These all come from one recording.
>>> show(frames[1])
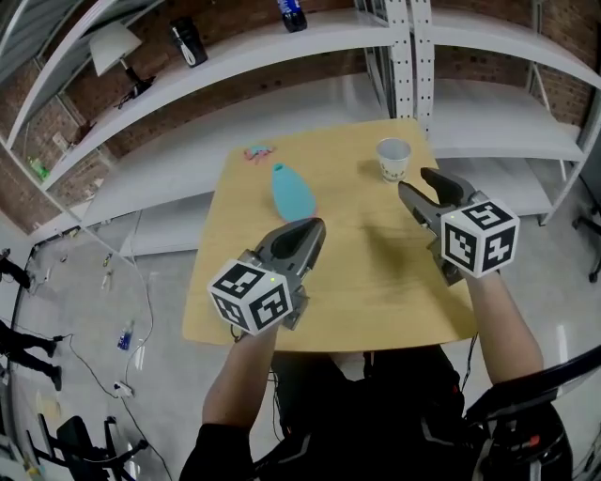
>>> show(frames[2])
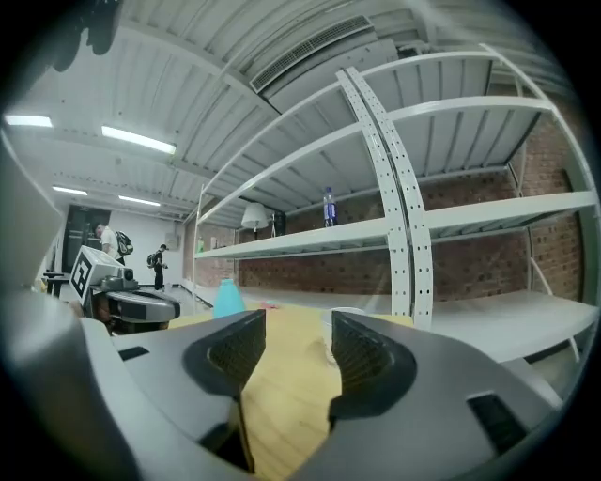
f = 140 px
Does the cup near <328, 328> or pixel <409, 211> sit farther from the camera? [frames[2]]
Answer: Pixel <409, 211>.
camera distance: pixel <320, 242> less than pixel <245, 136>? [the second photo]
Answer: Yes.
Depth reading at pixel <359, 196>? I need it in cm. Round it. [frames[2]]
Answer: 108 centimeters.
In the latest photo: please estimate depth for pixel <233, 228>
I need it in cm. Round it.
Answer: 197 centimeters.
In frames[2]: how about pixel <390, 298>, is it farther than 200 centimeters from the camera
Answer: No.
